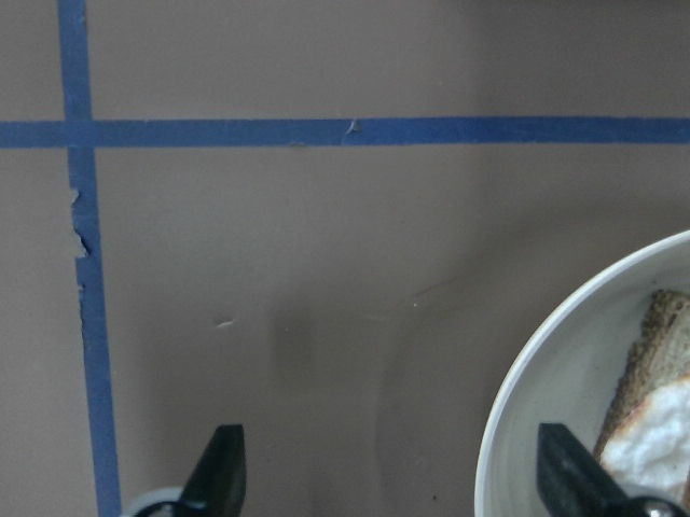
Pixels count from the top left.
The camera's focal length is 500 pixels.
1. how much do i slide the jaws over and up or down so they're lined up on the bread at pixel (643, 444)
Right: 9.5 cm, down: 1.2 cm.
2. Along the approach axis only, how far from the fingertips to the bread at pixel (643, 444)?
1.9 cm.
